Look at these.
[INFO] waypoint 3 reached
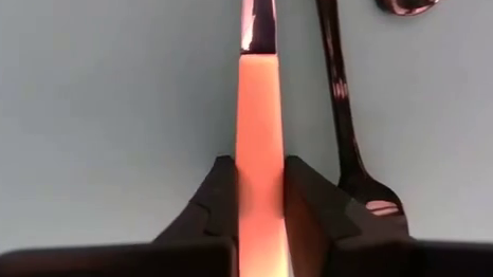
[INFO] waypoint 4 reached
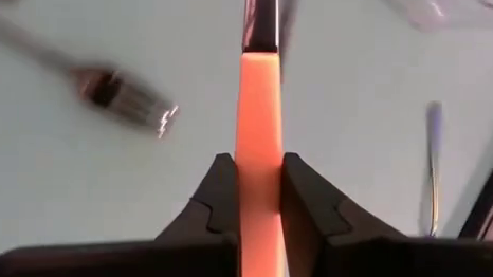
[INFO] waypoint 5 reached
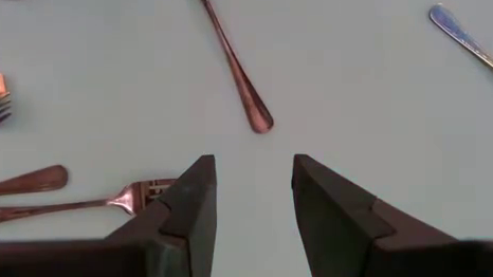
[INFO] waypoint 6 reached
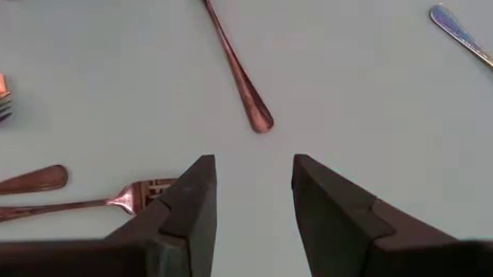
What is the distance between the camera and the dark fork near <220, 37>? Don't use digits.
Three hundred one millimetres.
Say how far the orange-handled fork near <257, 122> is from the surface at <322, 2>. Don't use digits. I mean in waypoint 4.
Two hundred eight millimetres.
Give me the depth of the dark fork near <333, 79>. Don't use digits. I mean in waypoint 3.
One hundred three millimetres.
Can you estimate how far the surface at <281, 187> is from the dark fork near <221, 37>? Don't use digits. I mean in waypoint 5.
One hundred forty millimetres.
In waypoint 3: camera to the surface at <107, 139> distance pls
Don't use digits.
One hundred two millimetres.
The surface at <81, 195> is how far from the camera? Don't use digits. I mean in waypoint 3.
One hundred eight millimetres.
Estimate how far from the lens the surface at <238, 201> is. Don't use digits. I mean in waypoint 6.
Two hundred eighty-three millimetres.
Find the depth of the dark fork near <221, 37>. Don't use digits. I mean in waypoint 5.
Three hundred one millimetres.
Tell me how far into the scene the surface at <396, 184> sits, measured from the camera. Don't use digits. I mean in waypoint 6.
Two hundred ninety-nine millimetres.
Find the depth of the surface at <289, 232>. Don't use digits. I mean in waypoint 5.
Two hundred eighty-three millimetres.
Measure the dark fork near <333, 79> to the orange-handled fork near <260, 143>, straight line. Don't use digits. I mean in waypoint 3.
Twenty-nine millimetres.
